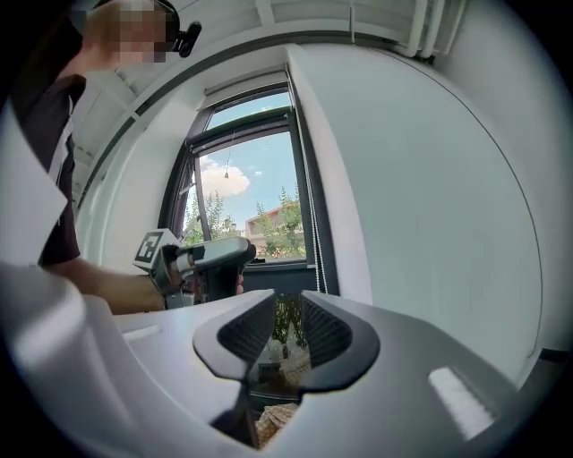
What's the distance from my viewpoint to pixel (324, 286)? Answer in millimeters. 382 millimeters
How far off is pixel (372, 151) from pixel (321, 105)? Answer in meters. 0.162 meters
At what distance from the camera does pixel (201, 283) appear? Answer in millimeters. 182 millimeters
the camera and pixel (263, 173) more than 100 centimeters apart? No
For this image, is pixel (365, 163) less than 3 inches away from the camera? No
